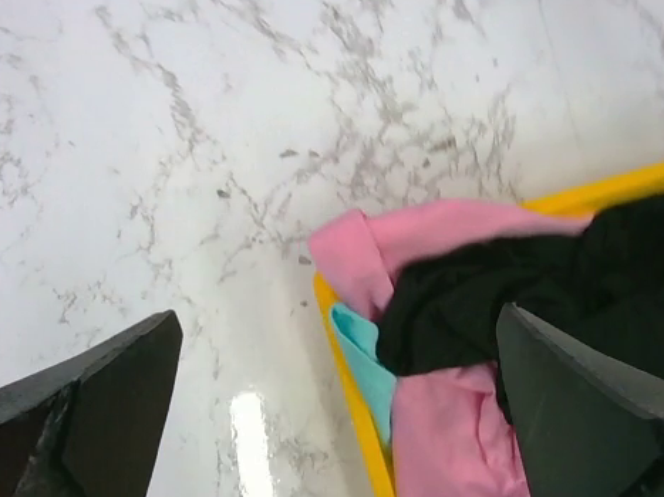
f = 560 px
(1) What's the depth of the spot at (347, 304) in this frame? In inches, please.
Solution: ~13.6 inches
(2) Less than 10 inches from the camera: is that where the spot at (590, 7) is?
Solution: Nope
(3) Depth reading at the spot at (572, 492)? In inches, please.
Solution: ~4.0 inches
(4) please estimate depth for the spot at (181, 317)
In inches, please.
Solution: ~16.6 inches
(5) Assess if the spot at (256, 469) is at a larger distance from the camera than the spot at (498, 77).
Solution: Nope
(6) Tell me how far it is between the spot at (572, 492) and the spot at (229, 277). In inches, please.
Solution: ~13.8 inches
(7) Guess how far the spot at (229, 277) is from the lens. In inches, please.
Solution: ~16.9 inches
